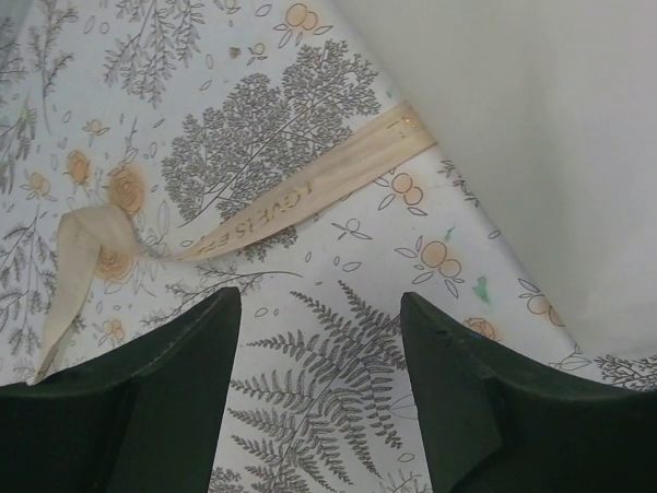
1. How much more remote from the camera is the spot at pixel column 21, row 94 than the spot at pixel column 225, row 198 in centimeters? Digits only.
3.5
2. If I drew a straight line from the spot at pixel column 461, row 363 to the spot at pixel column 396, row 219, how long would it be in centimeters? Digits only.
12.5
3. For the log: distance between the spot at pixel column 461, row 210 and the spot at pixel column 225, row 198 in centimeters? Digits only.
12.3
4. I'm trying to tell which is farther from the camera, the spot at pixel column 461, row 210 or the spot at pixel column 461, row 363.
spot at pixel column 461, row 210
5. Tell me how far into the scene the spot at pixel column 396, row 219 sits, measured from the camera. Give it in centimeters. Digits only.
20.6
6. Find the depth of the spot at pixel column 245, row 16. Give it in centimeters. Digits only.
21.3
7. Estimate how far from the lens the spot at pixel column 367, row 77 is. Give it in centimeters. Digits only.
19.9
